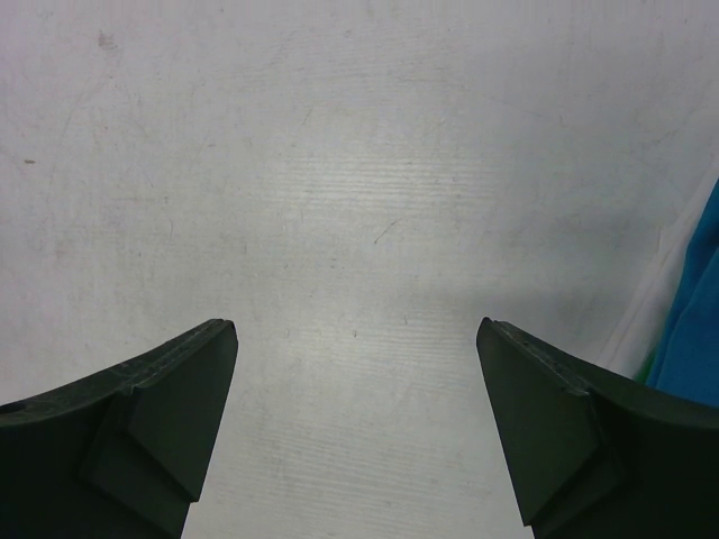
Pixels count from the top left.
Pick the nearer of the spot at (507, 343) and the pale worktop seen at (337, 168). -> the spot at (507, 343)
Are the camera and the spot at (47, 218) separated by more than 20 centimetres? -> yes
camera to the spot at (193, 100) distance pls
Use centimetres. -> 33.5 centimetres
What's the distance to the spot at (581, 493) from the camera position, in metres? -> 0.082 metres
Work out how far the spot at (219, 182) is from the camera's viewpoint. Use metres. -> 0.337 metres
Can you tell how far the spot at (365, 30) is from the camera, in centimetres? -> 29.5 centimetres
